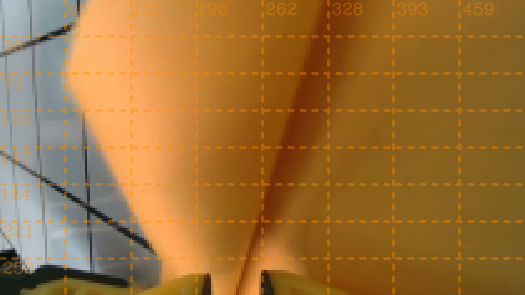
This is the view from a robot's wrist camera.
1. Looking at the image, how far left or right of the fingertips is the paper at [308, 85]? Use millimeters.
right by 17 mm
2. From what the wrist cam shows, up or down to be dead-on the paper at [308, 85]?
up
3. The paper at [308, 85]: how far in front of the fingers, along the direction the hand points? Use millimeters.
22 mm
